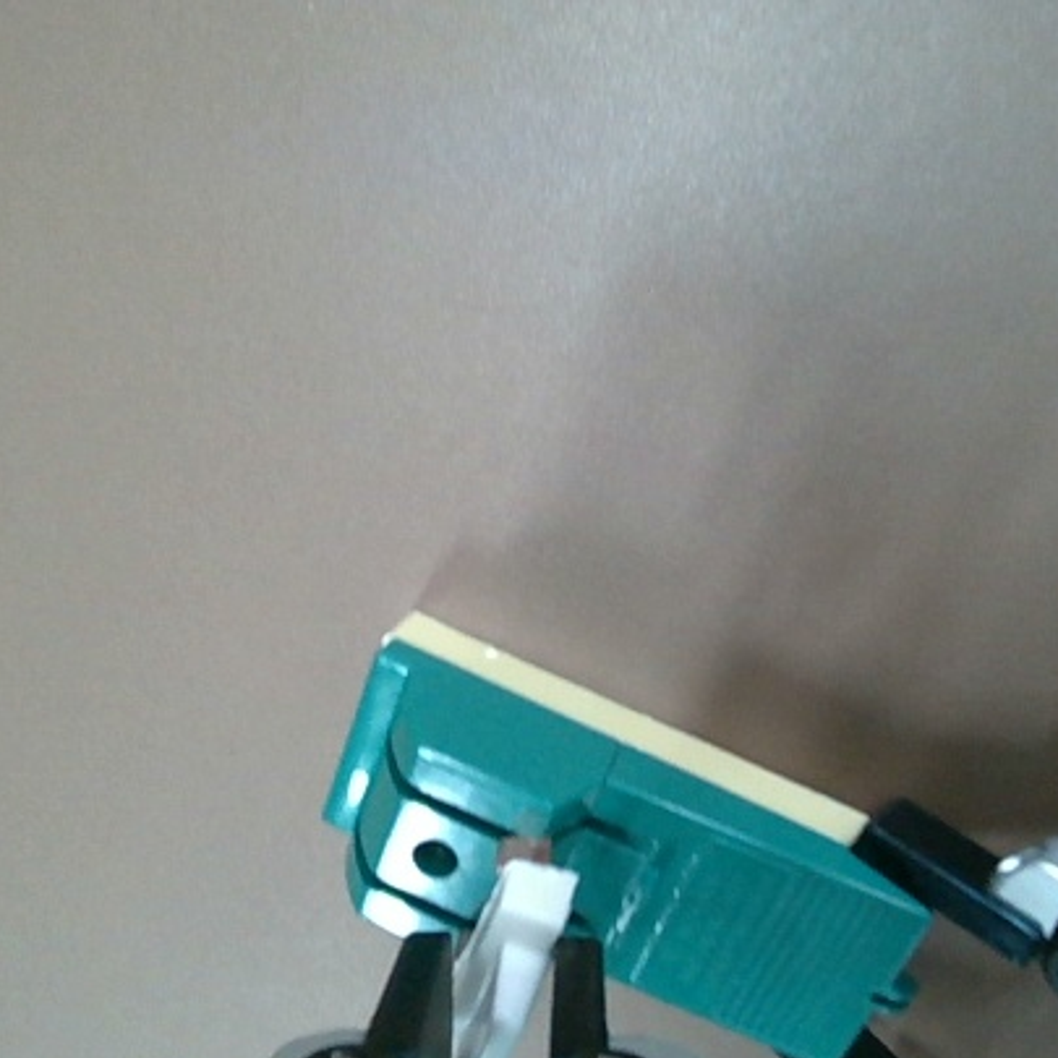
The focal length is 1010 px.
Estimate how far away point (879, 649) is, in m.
0.201
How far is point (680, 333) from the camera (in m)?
0.190
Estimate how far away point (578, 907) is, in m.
0.200
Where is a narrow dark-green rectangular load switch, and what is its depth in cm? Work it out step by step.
Location: (730, 902)
Edge pixels: (345, 744), (906, 999)
Size in pixels = √((906 − 345)² + (999 − 744)²) = 616 px
Real size ≈ 12.2 cm
Depth = focal length × real size / size in pixels = 1010 × 12.2 / 616 = 20.0 cm
